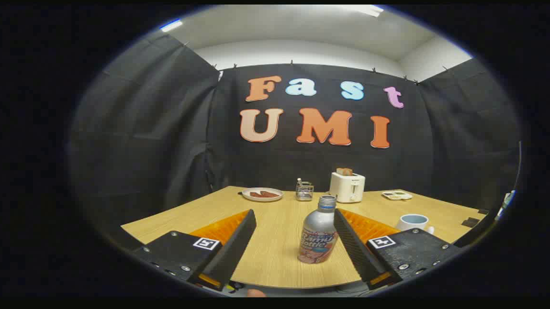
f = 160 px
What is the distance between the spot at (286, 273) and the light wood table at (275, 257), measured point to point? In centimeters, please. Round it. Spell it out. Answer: six centimetres
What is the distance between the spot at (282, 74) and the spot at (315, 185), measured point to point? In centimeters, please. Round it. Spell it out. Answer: eighty-three centimetres
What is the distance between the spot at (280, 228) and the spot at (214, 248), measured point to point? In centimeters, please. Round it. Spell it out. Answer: thirty-nine centimetres
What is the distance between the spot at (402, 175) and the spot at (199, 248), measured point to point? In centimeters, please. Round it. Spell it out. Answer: one hundred nine centimetres
